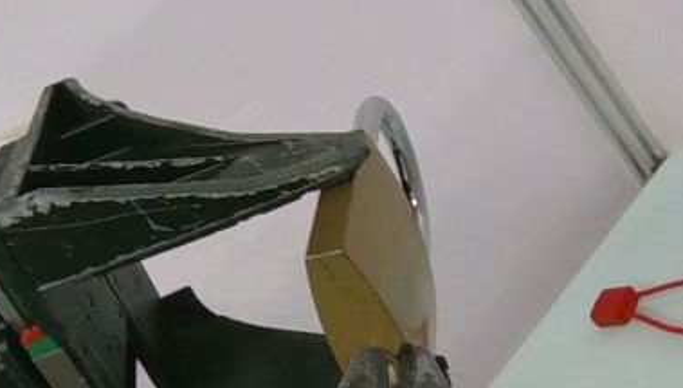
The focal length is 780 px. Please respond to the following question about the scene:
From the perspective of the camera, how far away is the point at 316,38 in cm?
74.2

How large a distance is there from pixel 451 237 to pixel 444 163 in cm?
7.5

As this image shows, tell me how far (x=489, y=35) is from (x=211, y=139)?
25.94 inches

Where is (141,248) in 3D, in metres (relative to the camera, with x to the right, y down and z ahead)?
(-0.044, 0.012, 0.176)

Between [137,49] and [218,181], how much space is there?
53.1 centimetres

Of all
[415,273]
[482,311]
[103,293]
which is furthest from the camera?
[482,311]

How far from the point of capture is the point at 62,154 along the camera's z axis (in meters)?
0.218

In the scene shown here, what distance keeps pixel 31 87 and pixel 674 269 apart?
1.802 ft

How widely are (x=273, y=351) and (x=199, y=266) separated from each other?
449 mm

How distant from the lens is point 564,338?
68.0cm

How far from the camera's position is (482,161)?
802 millimetres

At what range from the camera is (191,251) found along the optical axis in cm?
67.4

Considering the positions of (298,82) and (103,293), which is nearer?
(103,293)

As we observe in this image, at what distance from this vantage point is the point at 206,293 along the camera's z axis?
2.216 feet

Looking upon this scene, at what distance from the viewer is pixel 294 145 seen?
19.1 cm

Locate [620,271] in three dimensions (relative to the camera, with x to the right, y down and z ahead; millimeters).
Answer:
(263, 73, 707)

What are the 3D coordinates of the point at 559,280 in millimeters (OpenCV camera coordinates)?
(239, 95, 826)

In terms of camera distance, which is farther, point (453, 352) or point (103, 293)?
point (453, 352)

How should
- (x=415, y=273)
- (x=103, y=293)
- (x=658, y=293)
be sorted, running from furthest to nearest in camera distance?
(x=658, y=293)
(x=103, y=293)
(x=415, y=273)

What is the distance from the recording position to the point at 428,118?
0.782 metres

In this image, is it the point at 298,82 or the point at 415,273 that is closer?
the point at 415,273

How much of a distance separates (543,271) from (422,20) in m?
0.289

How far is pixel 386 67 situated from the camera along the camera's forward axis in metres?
0.768
